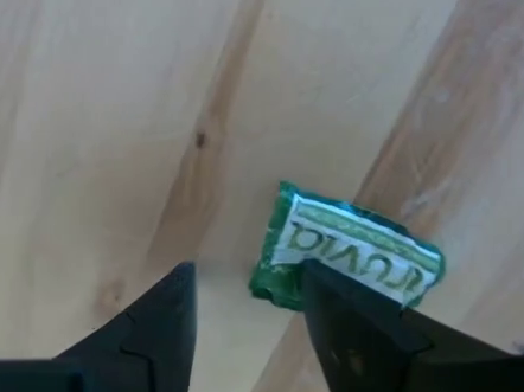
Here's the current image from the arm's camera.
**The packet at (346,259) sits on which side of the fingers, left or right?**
Right.

